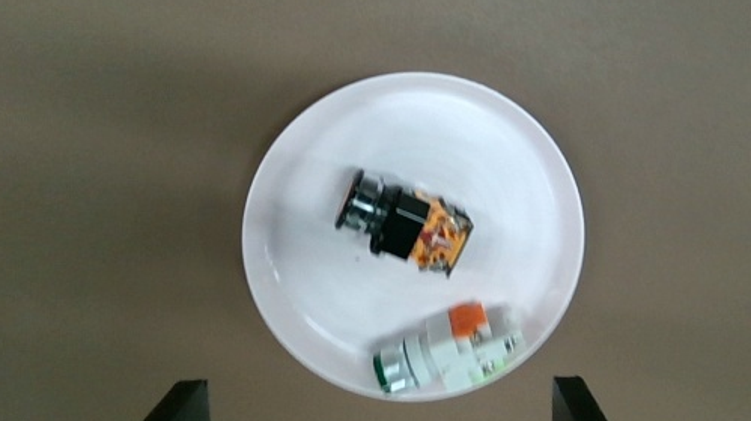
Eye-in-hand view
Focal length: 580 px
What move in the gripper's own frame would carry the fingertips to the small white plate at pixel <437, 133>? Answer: The move is 22 mm right, 65 mm up and 163 mm forward.
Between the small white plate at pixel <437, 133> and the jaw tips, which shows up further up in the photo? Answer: The small white plate at pixel <437, 133> is further up in the photo.
